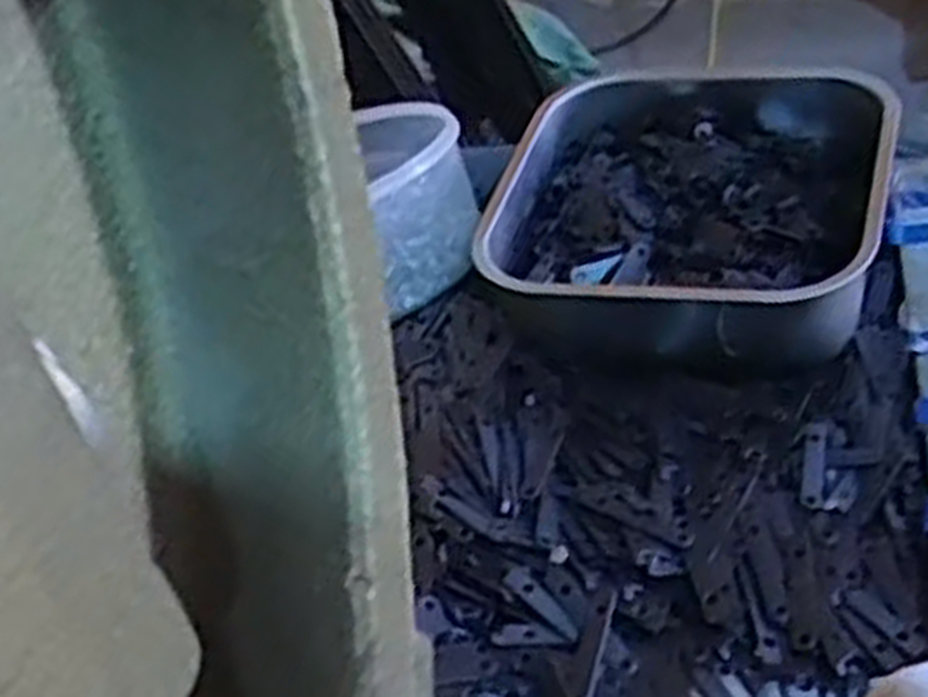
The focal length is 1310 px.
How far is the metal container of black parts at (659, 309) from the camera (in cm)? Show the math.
Edges: (480, 217), (884, 217)
Actual size ≈ 19.4 cm
Apparent size = 884 - 480 = 404 px
Distance from the camera = focal length · actual size / apparent size = 1310 · 19.4 / 404 = 62.9 cm
